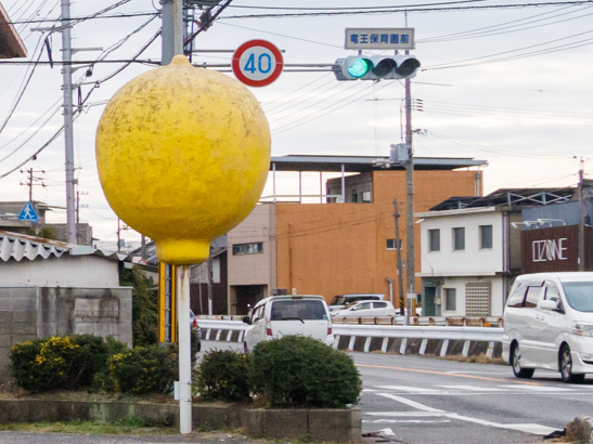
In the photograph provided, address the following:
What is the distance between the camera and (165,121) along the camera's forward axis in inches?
445

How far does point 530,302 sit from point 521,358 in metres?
1.19

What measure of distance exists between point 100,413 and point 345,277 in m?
58.5

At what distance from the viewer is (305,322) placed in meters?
26.5

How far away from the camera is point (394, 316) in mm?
51781

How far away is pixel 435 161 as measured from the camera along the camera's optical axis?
78.0 metres

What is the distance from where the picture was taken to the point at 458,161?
79193mm

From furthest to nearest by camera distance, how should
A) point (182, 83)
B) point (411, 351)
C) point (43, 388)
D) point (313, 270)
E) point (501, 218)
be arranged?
point (313, 270)
point (501, 218)
point (411, 351)
point (43, 388)
point (182, 83)

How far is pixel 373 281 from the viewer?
72.1 meters

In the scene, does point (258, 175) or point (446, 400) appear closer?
point (258, 175)

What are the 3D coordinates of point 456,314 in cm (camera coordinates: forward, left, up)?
(6122, -891, -515)

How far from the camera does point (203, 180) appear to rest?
37.4 ft

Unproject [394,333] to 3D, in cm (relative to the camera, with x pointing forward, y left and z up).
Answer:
(3686, -326, -371)

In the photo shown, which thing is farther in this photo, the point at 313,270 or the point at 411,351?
the point at 313,270

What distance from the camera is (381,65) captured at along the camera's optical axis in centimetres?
1764

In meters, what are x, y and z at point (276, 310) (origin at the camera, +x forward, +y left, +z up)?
(26.85, 0.47, -2.14)

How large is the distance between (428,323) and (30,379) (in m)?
37.5

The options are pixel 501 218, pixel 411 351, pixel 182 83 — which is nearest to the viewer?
pixel 182 83

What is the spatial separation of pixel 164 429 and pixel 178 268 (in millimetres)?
1834

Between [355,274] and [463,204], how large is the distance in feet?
40.0

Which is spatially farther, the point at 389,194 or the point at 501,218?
the point at 389,194

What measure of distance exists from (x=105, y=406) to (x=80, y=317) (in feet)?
22.7

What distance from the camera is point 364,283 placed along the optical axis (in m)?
72.0
